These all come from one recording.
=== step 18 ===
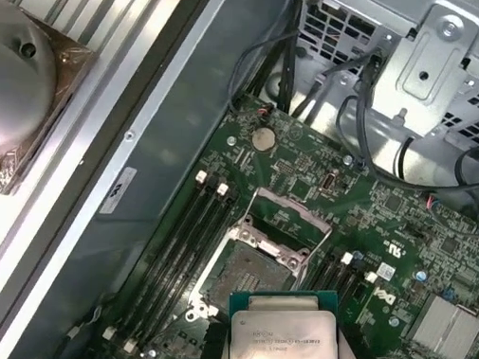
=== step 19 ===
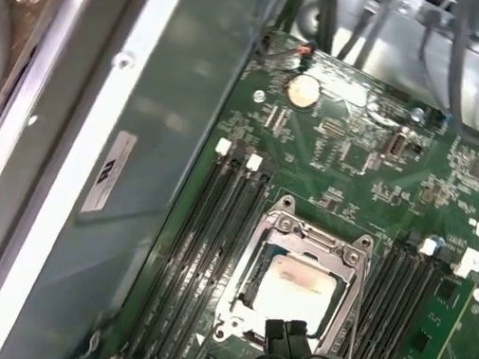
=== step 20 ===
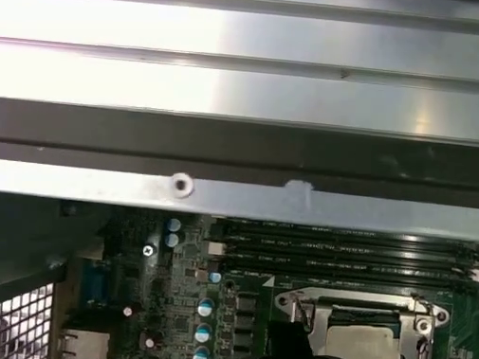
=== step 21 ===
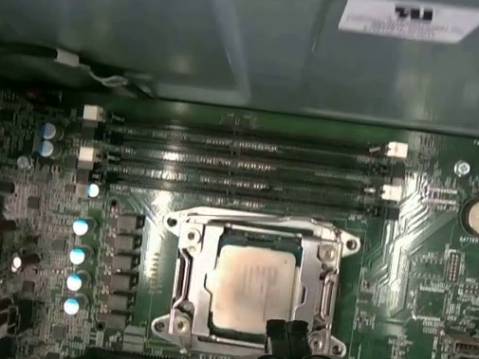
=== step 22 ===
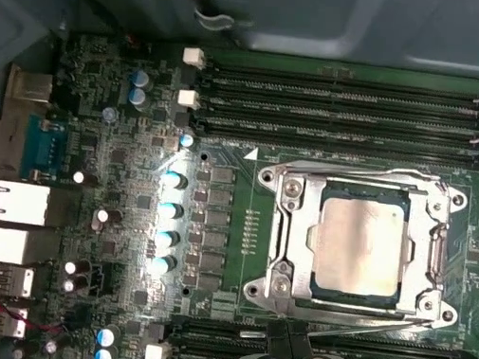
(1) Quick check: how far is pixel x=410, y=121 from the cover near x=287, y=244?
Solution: The cover near x=287, y=244 lies at a distance from pixel x=410, y=121 of about 8.6 centimetres.
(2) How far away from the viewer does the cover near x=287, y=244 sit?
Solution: The cover near x=287, y=244 has a depth from the camera of 17.6 centimetres.
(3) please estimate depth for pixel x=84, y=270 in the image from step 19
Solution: From the lens, pixel x=84, y=270 in the image from step 19 is about 15.5 centimetres away.
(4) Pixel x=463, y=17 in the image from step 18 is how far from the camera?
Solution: The picture puts pixel x=463, y=17 in the image from step 18 at a depth of 24.0 centimetres.
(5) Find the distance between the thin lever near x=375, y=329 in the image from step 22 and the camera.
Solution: In camera coordinates, the thin lever near x=375, y=329 in the image from step 22 has a depth of 17.2 centimetres.
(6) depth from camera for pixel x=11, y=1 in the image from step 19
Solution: Pixel x=11, y=1 in the image from step 19 sits 26.5 centimetres from the camera.
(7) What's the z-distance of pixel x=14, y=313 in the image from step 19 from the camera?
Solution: The range from the camera to pixel x=14, y=313 in the image from step 19 is 9.2 centimetres.
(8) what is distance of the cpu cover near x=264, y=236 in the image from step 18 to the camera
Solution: Looking through the camera, the cpu cover near x=264, y=236 in the image from step 18 is about 30.8 centimetres away.
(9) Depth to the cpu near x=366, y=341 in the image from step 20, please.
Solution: The depth at the cpu near x=366, y=341 in the image from step 20 is 20.6 centimetres.
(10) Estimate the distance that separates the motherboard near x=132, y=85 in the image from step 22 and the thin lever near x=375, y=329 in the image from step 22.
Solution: The straight-line distance between the motherboard near x=132, y=85 in the image from step 22 and the thin lever near x=375, y=329 in the image from step 22 is 16.9 centimetres.
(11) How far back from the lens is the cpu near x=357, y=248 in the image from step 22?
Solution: From the lens, the cpu near x=357, y=248 in the image from step 22 is about 17.1 centimetres away.
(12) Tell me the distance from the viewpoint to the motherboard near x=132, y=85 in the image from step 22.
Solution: In camera coordinates, the motherboard near x=132, y=85 in the image from step 22 has a depth of 19.4 centimetres.
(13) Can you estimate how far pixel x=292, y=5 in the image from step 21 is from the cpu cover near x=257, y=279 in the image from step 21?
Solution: The actual distance between the cpu cover near x=257, y=279 in the image from step 21 and pixel x=292, y=5 in the image from step 21 is close to 13.5 centimetres.
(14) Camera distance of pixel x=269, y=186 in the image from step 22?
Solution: The camera sees pixel x=269, y=186 in the image from step 22 at a depth of 18.2 centimetres.
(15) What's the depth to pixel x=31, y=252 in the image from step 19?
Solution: The z-distance from the camera to pixel x=31, y=252 in the image from step 19 is 9.2 centimetres.
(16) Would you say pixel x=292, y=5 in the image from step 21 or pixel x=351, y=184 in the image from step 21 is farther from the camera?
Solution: Out of pixel x=292, y=5 in the image from step 21 and pixel x=351, y=184 in the image from step 21, the one further from the camera is pixel x=351, y=184 in the image from step 21.
